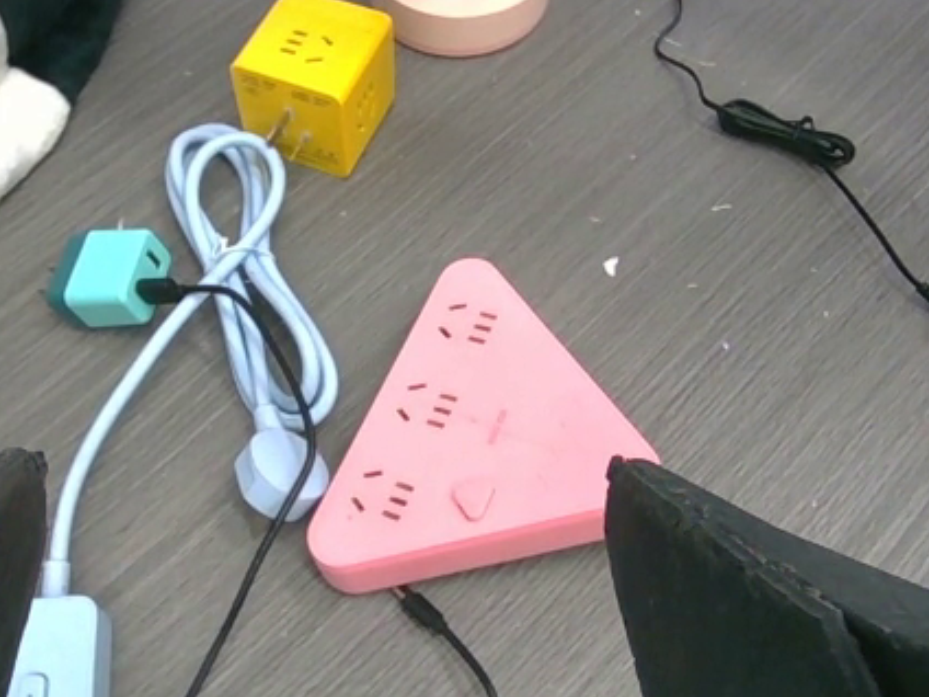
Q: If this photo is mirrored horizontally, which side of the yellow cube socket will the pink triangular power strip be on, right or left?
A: left
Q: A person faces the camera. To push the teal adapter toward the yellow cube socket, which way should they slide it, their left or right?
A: left
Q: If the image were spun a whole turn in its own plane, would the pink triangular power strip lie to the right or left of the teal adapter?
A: right
